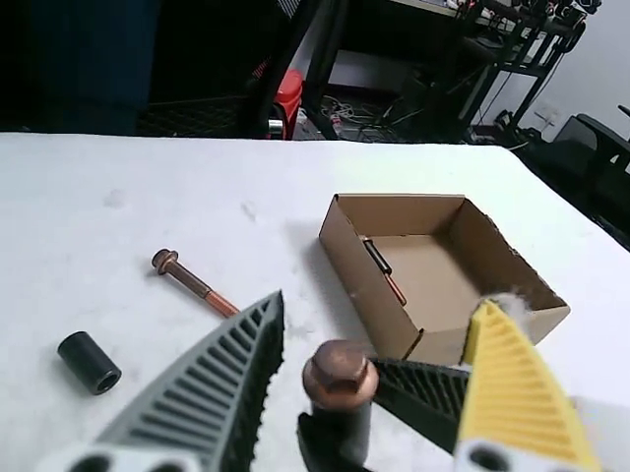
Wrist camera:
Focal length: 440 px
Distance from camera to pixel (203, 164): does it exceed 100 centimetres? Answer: no
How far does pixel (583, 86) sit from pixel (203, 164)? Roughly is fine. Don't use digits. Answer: two hundred forty-nine centimetres
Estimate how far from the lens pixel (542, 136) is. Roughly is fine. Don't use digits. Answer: two hundred fifty-six centimetres
